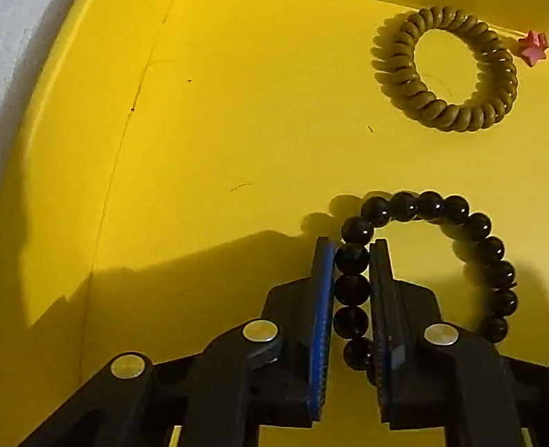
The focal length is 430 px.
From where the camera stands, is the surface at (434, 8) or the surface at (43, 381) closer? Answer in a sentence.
It looks like the surface at (43, 381) is nearer.

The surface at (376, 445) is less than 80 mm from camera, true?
Nope

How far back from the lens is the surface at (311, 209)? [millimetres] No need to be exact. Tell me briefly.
Depth: 140 mm.

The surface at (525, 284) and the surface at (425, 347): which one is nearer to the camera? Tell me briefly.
Should be the surface at (425, 347).

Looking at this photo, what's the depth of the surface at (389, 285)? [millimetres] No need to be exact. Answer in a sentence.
Its depth is about 91 mm.

